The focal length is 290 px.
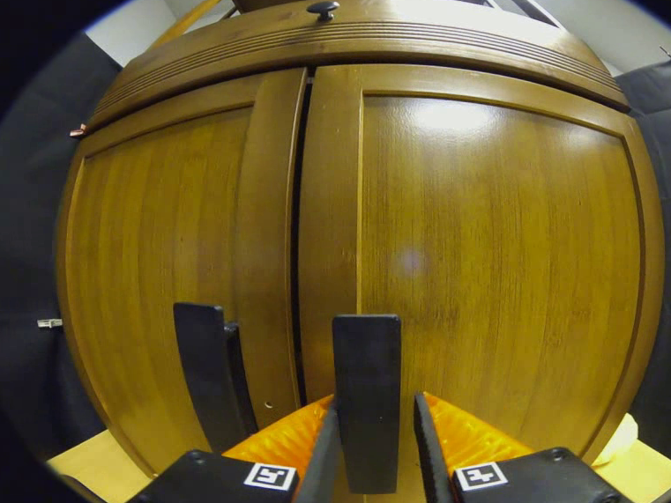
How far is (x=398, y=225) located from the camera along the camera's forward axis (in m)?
0.146

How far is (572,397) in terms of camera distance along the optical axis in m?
0.120

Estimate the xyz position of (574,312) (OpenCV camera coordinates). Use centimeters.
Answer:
(14.7, 4.1, 12.5)

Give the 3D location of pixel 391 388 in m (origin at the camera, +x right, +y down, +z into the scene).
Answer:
(0.023, 0.070, 0.112)

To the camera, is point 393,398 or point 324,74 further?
point 324,74

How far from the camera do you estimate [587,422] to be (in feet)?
0.374

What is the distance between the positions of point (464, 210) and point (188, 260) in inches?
6.75

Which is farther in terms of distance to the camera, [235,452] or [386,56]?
[386,56]

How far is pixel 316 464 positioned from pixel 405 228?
0.428ft

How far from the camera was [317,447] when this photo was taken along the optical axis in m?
0.083

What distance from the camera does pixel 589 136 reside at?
4.96 inches

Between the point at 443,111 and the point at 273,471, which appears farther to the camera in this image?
the point at 443,111

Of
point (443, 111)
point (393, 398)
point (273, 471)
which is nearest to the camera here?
point (273, 471)

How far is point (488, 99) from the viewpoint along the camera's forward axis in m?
0.140

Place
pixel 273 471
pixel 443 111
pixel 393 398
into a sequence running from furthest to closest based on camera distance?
pixel 443 111 → pixel 393 398 → pixel 273 471

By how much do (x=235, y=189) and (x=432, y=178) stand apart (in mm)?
117

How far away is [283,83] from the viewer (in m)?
0.165

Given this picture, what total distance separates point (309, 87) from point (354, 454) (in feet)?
0.838

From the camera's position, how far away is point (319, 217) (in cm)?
15.2

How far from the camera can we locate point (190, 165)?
0.561 feet

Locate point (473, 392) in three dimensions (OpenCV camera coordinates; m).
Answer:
(0.080, 0.096, 0.135)

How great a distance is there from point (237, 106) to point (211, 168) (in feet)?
0.182

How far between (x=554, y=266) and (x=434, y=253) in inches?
3.04
